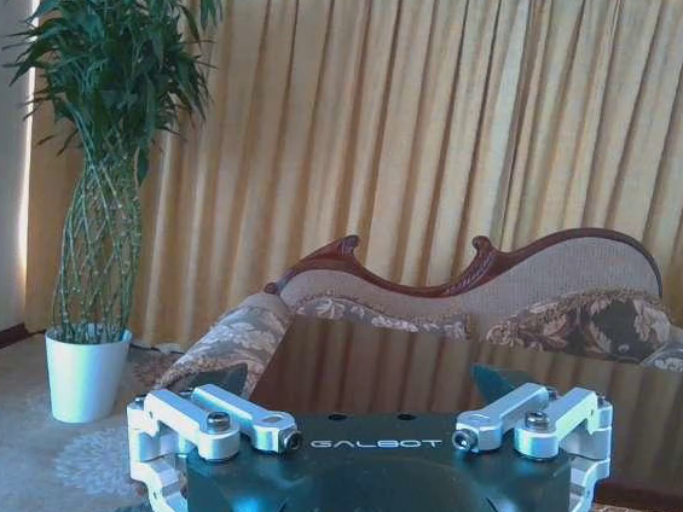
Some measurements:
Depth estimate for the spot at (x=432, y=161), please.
99.6 in
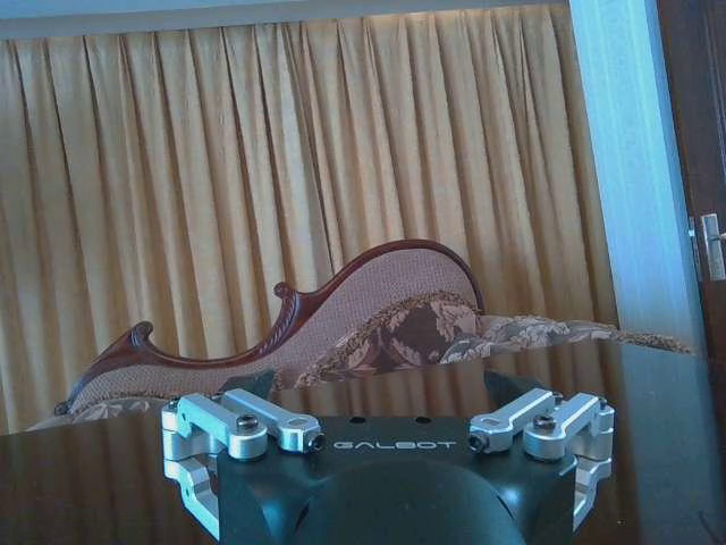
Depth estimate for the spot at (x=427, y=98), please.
96.8 in
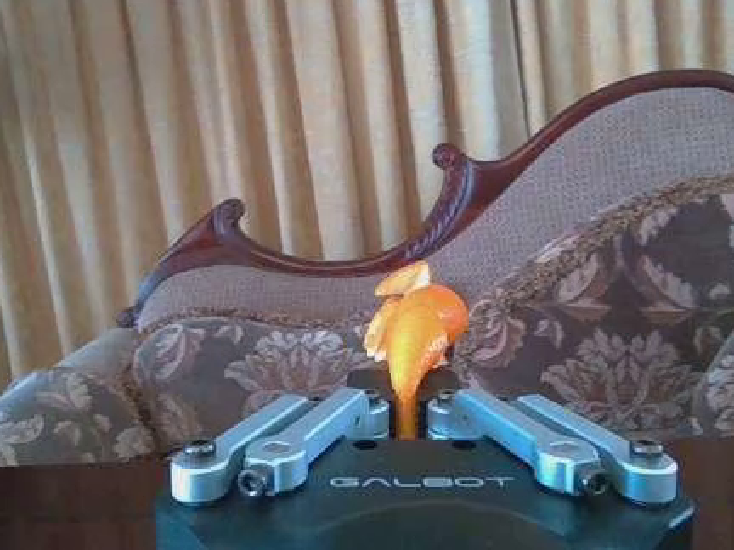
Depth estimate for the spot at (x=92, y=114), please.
87.1 in
